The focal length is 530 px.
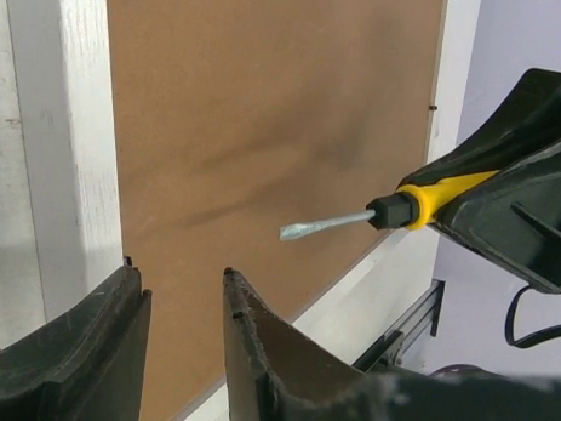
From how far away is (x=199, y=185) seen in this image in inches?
8.74

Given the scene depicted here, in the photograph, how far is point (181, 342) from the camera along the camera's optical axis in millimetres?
236

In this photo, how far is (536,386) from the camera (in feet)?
0.116

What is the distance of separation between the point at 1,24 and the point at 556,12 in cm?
75.4

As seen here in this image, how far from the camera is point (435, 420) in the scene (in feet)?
0.108

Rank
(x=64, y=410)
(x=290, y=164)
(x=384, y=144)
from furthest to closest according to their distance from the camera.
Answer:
1. (x=384, y=144)
2. (x=290, y=164)
3. (x=64, y=410)

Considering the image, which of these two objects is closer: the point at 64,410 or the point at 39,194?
the point at 64,410

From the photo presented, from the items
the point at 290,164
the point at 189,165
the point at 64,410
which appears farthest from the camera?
the point at 290,164

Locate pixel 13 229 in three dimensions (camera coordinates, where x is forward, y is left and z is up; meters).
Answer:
(0.165, 0.090, -0.006)

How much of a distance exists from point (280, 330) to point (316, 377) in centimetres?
2.4

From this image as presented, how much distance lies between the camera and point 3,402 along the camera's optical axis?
4.4cm

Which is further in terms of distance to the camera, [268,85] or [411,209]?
[268,85]

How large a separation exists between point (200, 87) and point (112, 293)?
0.118m

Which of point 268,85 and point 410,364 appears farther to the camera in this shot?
point 410,364

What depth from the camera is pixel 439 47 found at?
50.0cm

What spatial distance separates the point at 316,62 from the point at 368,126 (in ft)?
0.338

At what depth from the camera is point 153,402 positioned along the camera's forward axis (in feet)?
0.732

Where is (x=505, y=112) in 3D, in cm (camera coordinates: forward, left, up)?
(28.9, -11.4, 5.0)

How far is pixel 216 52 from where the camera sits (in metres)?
0.215

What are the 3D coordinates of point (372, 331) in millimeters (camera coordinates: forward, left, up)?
(582, -96, -130)

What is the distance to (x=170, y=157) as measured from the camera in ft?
0.661

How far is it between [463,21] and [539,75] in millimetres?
400

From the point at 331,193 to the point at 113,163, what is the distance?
0.672 ft
